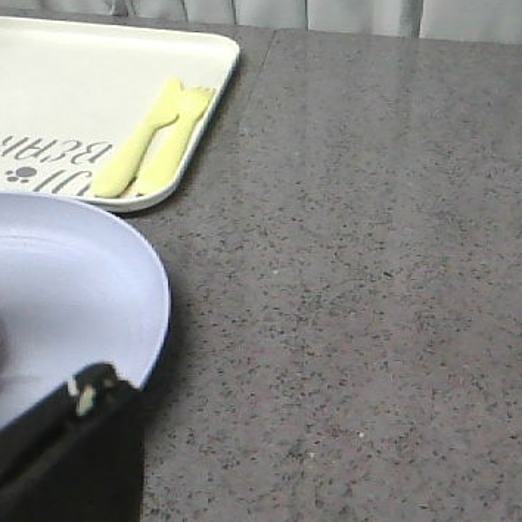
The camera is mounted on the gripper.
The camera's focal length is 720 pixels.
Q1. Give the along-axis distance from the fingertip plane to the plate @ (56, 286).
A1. 269 mm.

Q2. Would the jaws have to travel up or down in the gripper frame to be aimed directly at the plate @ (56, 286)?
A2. Down.

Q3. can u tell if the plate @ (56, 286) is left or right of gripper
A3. Left.

